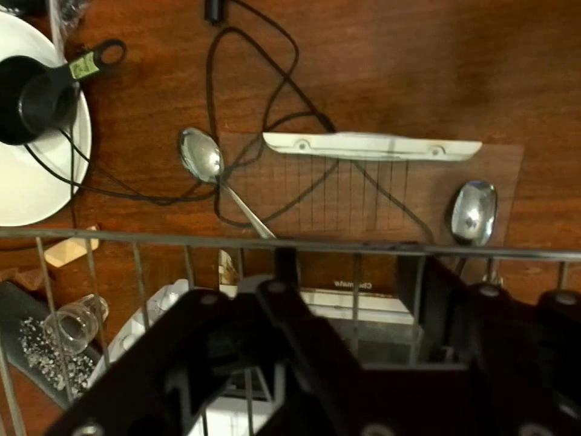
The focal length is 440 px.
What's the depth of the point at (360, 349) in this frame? ~18.9 in
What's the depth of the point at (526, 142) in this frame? ~17.2 in
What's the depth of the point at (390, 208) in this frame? ~18.2 in
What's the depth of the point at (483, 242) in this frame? ~16.3 in
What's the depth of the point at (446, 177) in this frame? ~17.6 in
